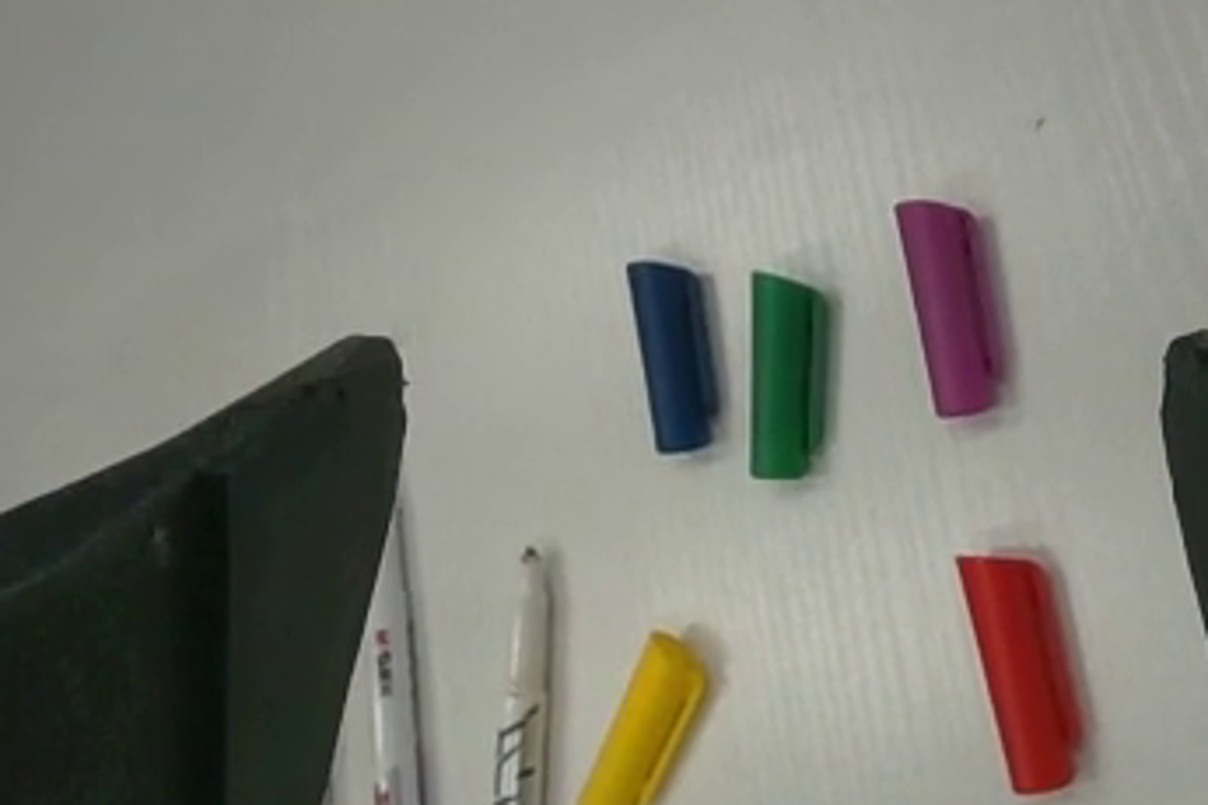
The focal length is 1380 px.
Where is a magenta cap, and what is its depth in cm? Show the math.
Location: (943, 243)
Edges: (933, 202), (976, 415)
Apparent size = √((976 − 933)² + (415 − 202)²) = 217 px
Physical size ≈ 4.1 cm
Depth = focal length × physical size / apparent size = 1380 × 4.1 / 217 = 26.1 cm
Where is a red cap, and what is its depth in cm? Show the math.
Location: (1013, 600)
Edges: (1000, 558), (1056, 789)
Apparent size = √((1056 − 1000)² + (789 − 558)²) = 238 px
Physical size ≈ 4.0 cm
Depth = focal length × physical size / apparent size = 1380 × 4.0 / 238 = 23.2 cm
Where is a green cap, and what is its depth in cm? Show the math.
Location: (786, 306)
Edges: (786, 478), (792, 282)
Apparent size = √((792 − 786)² + (478 − 282)²) = 196 px
Physical size ≈ 3.9 cm
Depth = focal length × physical size / apparent size = 1380 × 3.9 / 196 = 27.5 cm
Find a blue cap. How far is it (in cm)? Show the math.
Location: (670, 295)
Edges: (662, 265), (692, 448)
Apparent size = √((692 − 662)² + (448 − 265)²) = 185 px
Physical size ≈ 3.9 cm
Depth = focal length × physical size / apparent size = 1380 × 3.9 / 185 = 29.1 cm
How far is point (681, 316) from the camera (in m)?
0.294
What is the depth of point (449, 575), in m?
0.323
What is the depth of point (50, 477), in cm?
41.5
